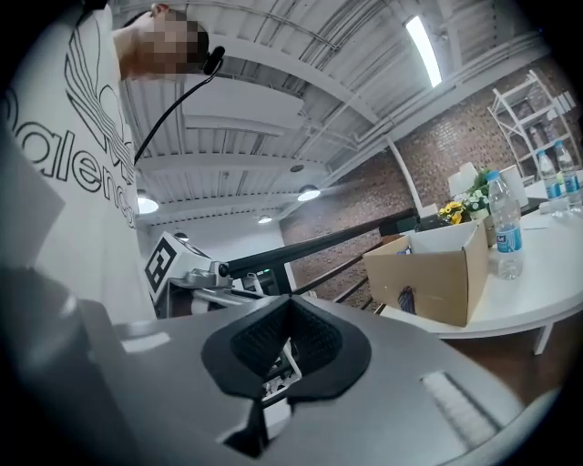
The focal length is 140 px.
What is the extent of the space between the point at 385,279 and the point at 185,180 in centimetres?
340.3

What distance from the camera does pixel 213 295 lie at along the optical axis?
11.5 cm

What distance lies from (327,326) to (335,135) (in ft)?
9.406

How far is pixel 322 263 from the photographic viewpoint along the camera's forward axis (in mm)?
3852

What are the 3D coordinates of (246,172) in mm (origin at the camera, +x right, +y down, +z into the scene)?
(-989, -1262, 2750)

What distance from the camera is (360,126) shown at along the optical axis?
213.7 cm

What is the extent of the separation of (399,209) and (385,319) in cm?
299.2

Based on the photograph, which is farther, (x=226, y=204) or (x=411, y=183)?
(x=226, y=204)

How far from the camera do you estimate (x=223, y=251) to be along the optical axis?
160.65 inches

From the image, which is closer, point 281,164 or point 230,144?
point 230,144

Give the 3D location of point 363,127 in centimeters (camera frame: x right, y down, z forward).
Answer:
(140.4, -206.0, 219.1)

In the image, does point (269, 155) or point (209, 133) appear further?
point (269, 155)

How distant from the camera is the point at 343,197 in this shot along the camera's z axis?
10.551 ft

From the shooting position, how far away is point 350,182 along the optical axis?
3030 mm

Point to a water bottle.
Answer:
[506,228]

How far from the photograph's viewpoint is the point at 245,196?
12.294 feet

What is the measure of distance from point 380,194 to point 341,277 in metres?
2.139

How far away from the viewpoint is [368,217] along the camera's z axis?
2.772 m
